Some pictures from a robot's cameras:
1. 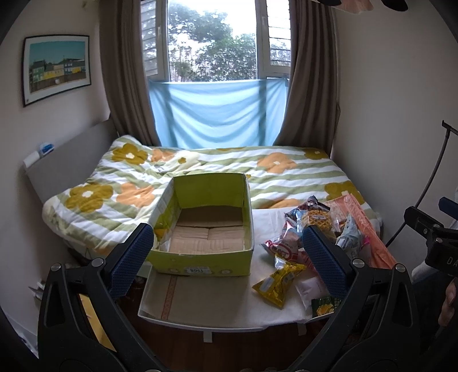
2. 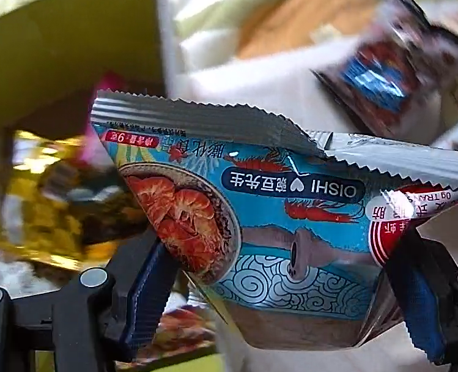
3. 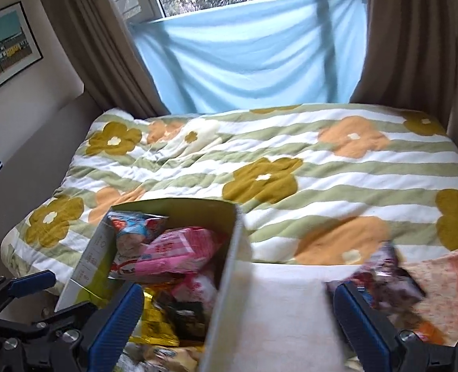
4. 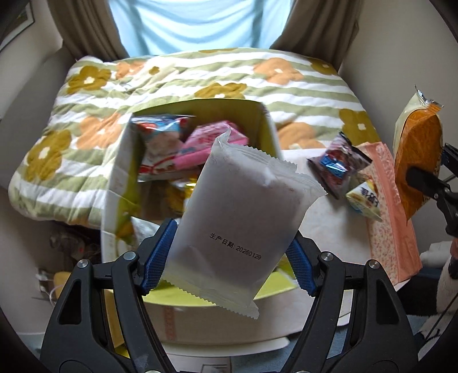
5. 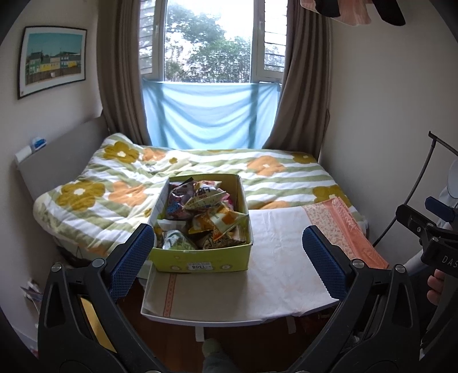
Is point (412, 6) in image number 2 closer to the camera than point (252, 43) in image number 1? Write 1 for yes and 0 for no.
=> 1
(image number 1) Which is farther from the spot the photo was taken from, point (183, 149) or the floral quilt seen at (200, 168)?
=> Point (183, 149).
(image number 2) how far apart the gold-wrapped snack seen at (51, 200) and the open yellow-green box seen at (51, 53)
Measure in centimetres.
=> About 15.1 cm.
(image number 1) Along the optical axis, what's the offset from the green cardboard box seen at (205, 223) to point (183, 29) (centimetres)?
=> About 62.2 cm.
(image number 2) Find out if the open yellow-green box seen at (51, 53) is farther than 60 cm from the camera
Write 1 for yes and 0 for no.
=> 0
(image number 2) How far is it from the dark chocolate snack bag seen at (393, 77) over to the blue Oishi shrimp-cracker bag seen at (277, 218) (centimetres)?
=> About 27.2 cm.
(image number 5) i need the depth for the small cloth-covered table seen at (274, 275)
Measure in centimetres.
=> About 40.7 cm.
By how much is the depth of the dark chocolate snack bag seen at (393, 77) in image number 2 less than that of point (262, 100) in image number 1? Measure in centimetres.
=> 119.7 cm.
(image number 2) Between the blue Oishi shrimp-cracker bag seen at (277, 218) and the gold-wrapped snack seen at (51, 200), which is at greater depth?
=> The gold-wrapped snack.
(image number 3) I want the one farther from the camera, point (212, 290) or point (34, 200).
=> Point (34, 200).
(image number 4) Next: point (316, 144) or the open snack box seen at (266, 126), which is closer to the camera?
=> The open snack box seen at (266, 126).
